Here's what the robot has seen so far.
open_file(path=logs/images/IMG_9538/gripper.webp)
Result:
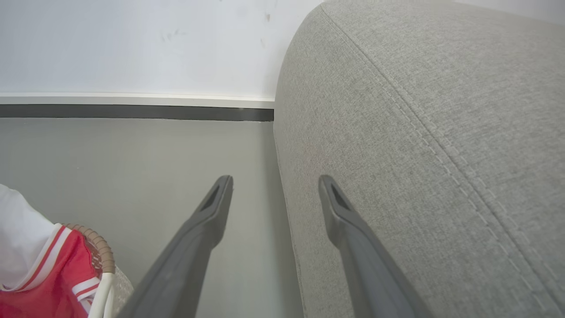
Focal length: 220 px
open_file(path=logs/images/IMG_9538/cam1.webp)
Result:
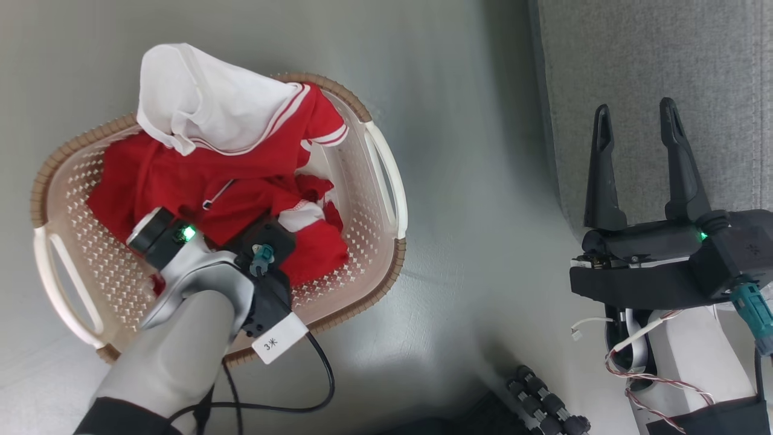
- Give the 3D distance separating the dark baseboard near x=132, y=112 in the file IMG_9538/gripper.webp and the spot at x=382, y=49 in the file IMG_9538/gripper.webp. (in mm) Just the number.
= 581
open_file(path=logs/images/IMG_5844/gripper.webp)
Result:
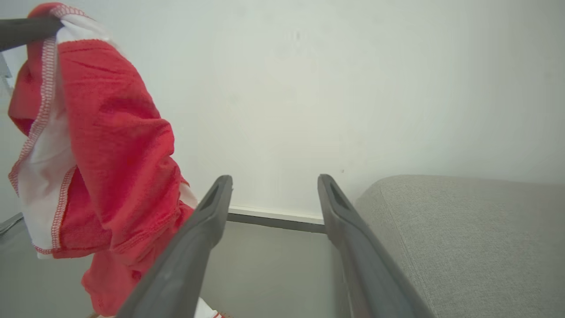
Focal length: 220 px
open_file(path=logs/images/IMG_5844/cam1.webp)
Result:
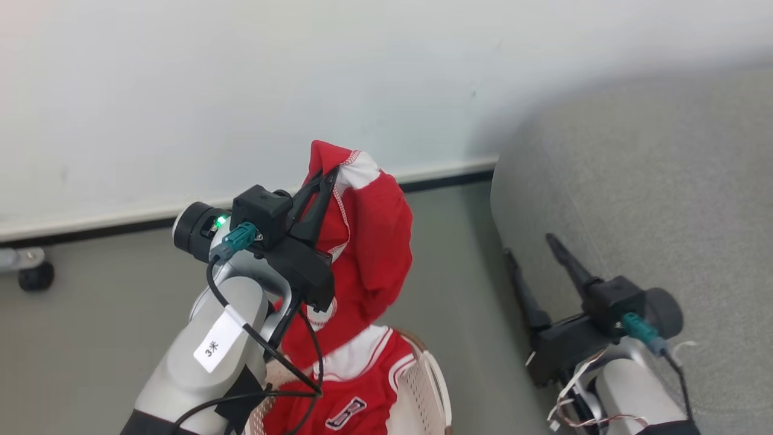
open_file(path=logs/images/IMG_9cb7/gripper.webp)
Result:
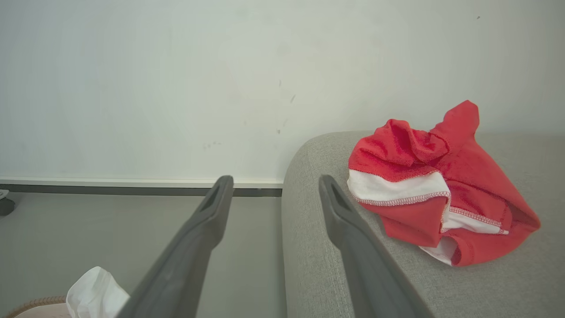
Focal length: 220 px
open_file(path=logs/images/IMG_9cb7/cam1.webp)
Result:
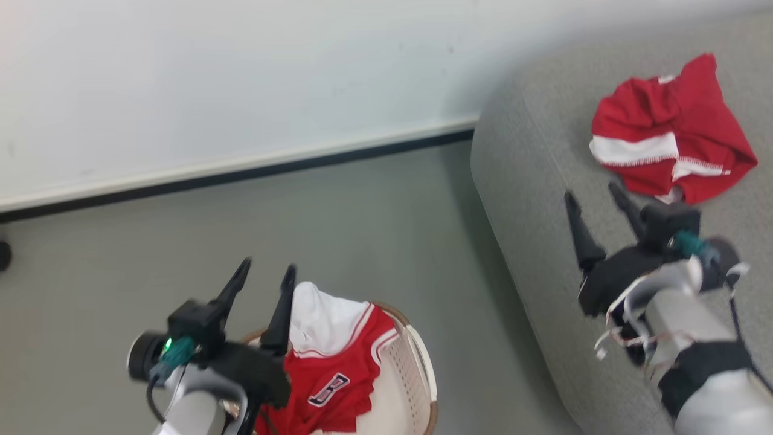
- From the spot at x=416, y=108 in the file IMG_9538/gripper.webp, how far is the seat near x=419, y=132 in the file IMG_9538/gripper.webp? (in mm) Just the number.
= 19
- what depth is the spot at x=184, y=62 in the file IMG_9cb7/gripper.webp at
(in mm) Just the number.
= 484
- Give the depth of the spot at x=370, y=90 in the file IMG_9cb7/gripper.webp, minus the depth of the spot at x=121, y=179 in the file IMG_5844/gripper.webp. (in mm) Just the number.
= 346
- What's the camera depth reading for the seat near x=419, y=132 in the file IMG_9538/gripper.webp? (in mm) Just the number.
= 125
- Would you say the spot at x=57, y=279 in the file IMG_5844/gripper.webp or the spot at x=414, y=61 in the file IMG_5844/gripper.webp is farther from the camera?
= spot at x=57, y=279 in the file IMG_5844/gripper.webp
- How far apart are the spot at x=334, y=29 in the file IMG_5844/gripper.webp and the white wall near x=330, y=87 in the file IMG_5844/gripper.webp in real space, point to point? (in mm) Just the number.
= 123
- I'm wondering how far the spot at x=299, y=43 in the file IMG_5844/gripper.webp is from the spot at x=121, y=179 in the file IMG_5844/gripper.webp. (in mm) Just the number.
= 484
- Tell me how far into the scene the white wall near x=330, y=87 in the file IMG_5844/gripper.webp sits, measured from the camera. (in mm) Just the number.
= 534
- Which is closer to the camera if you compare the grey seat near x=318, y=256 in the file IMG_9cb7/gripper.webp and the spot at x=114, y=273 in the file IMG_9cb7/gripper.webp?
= grey seat near x=318, y=256 in the file IMG_9cb7/gripper.webp
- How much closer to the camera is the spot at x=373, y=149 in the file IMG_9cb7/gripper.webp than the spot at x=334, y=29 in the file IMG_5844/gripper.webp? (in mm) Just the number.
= 218
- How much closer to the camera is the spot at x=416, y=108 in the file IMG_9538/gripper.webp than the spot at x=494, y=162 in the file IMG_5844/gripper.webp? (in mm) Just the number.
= 409
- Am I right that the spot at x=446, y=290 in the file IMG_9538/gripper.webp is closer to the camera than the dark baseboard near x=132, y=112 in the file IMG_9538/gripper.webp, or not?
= Yes
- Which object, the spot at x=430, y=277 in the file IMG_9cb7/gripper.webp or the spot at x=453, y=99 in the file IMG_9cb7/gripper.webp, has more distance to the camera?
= spot at x=453, y=99 in the file IMG_9cb7/gripper.webp
